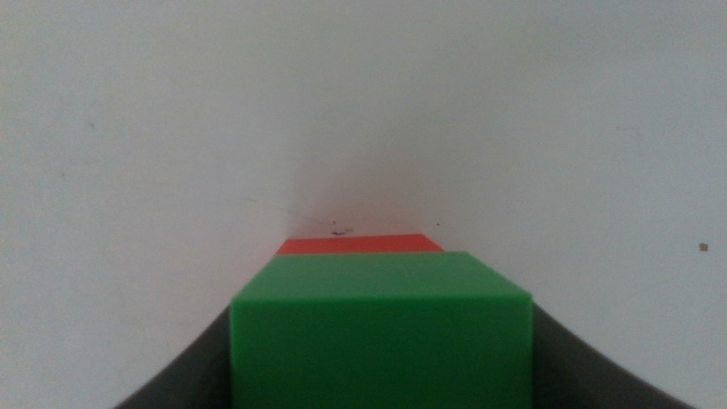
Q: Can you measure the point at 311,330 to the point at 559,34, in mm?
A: 139mm
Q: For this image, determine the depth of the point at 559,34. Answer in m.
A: 0.176m
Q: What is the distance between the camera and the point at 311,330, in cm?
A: 9.0cm
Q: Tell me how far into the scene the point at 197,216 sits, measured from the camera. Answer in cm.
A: 17.2cm
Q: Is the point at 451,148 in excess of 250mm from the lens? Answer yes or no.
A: No
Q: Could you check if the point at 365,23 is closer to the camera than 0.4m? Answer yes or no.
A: Yes
